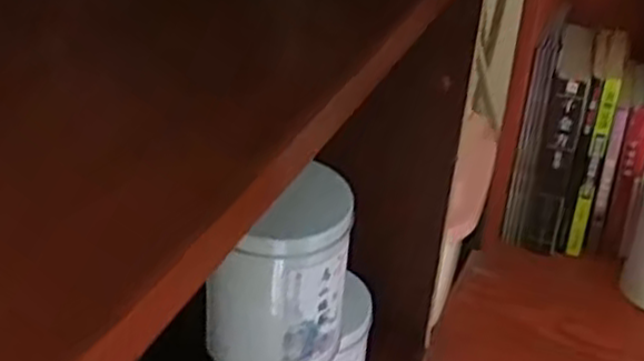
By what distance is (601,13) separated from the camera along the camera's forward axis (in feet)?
3.155

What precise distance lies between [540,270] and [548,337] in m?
0.102

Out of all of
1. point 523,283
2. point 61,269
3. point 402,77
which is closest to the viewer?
point 61,269

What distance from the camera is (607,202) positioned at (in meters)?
0.928

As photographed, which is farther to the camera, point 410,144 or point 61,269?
point 410,144

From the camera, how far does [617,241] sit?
0.953 m

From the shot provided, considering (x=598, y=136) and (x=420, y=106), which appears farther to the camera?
(x=598, y=136)

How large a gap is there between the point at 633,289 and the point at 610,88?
0.735 ft

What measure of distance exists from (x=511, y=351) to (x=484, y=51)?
79.6cm

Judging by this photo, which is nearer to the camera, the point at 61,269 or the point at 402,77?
the point at 61,269

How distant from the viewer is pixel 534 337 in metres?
0.855

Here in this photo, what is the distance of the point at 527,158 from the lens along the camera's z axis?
0.918 m

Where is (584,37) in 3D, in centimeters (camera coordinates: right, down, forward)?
(31.2, -17.1, 99.3)

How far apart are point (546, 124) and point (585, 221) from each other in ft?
0.452

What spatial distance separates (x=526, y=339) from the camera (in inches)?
33.50

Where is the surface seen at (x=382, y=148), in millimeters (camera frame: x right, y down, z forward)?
(50, -27, 696)

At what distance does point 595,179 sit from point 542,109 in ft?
0.334

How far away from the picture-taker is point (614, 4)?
0.936m

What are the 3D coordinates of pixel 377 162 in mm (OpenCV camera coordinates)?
(47, -15, 712)

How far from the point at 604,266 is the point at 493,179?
0.165 m

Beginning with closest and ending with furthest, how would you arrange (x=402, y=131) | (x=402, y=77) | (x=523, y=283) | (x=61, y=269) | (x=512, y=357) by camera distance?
(x=61, y=269) → (x=402, y=77) → (x=402, y=131) → (x=512, y=357) → (x=523, y=283)

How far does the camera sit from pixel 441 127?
68.1 centimetres

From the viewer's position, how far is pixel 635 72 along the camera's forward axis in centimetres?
82.7
